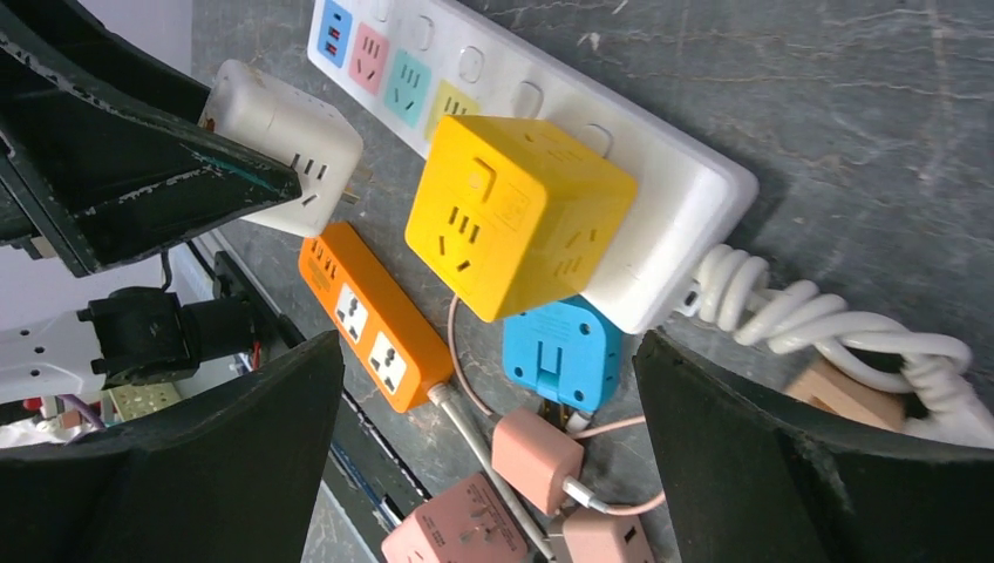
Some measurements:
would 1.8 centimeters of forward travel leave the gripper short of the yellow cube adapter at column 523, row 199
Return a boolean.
True
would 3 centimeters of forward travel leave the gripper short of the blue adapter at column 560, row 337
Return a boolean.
True
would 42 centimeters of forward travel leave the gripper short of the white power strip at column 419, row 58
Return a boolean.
False
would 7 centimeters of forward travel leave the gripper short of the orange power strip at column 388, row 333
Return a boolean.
True
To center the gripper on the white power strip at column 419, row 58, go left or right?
Easy: left.
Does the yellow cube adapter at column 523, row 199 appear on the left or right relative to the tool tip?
Right, no doubt.
